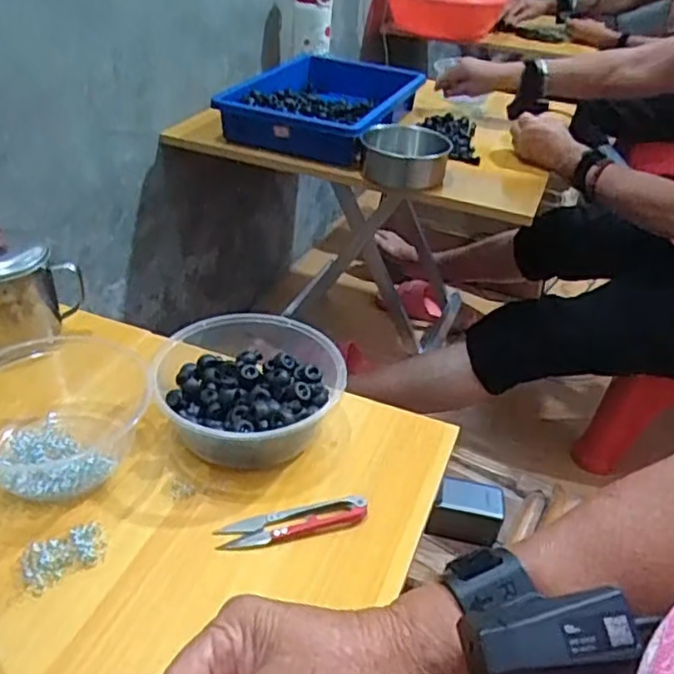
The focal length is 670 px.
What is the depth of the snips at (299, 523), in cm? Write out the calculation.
Endpoints: (215, 535), (367, 503)
Real span ~ 10.5 cm
Apparent span = sqrt((367 - 215)**2 + (535 - 503)**2) = 155 px
Depth = focal length * real span / apparent span = 670 * 10.5 / 155 = 45.4 cm
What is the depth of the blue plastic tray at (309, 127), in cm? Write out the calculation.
Endpoints: (211, 106), (425, 76)
Real span ~ 35.2 cm
Apparent span = sqrt((425 - 211)**2 + (106 - 76)**2) = 216 px
Depth = focal length * real span / apparent span = 670 * 35.2 / 216 = 109.2 cm
